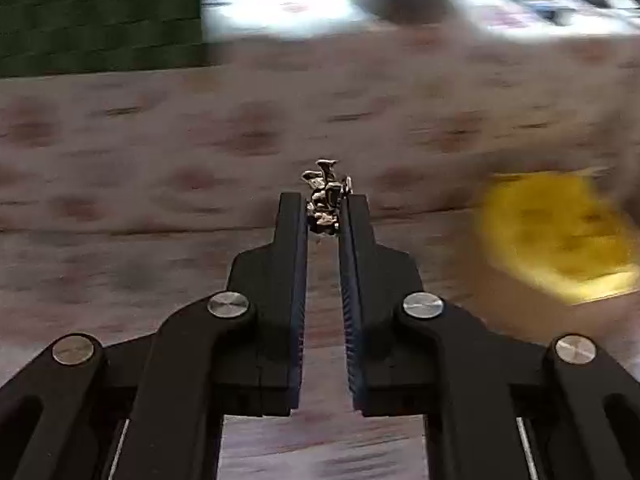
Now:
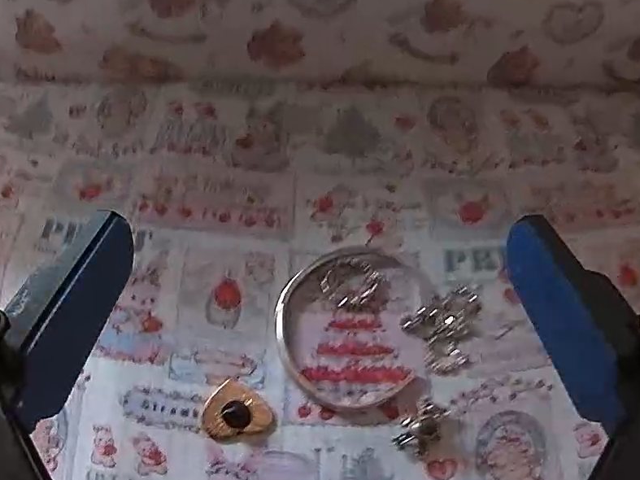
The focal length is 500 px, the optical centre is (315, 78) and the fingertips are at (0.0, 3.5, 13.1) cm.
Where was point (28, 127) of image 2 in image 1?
out of view
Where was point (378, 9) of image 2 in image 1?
[141, 179]
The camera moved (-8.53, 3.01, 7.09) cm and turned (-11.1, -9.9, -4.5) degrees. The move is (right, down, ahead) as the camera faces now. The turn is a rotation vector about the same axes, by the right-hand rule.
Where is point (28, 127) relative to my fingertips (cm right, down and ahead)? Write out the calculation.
Match in image 1: out of view, so can't triangulate
Depth: about 23.9 cm
Right of the camera: about -15.6 cm
Down from the camera: about 2.6 cm
Offset = (right, down, depth) - fingertips = (-15.6, 2.6, 23.9) - (0.0, 3.5, 13.1) = (-15.6, -0.9, 10.8) cm
Is that point where the fingertips would close? no
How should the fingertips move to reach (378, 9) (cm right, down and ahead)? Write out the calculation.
Match in image 1: (141, 179)
Lens distortion: too large to triangulate
Depth: about 23.7 cm
Right of the camera = (x - centre x) * depth / focal length = (378 - 315) * 23.7 / 500 = 3.0 cm
Down from the camera = (y - centre y) * depth / focal length = (9 - 78) * 23.7 / 500 = -3.3 cm
Offset = (right, down, depth) - fingertips = (3.0, -3.3, 23.7) - (0.0, 3.5, 13.1) = (3.0, -6.8, 10.6) cm
Is that point where the fingertips would close? no
